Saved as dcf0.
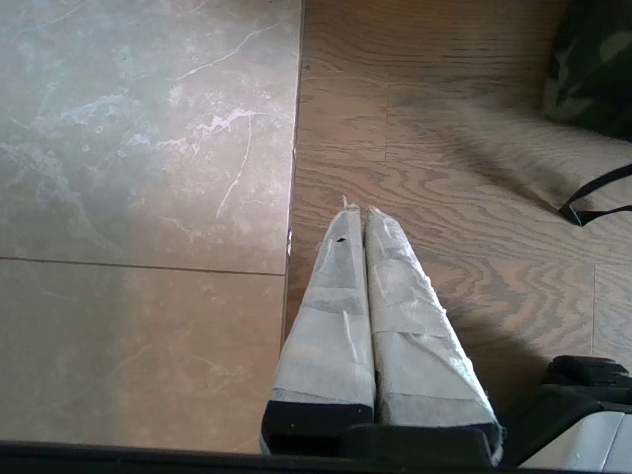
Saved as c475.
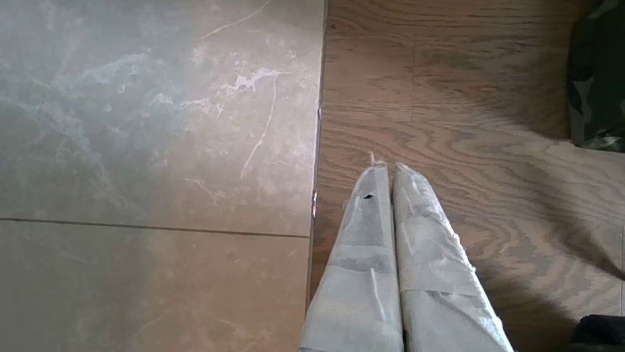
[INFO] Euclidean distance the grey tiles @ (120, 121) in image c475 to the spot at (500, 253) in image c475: 55.6 centimetres.
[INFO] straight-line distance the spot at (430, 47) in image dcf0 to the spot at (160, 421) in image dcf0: 64.7 centimetres.
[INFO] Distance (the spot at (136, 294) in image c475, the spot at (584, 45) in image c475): 69.5 centimetres.
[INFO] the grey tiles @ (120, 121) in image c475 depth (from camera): 62.4 centimetres.
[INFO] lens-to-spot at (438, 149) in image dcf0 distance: 61.9 centimetres.
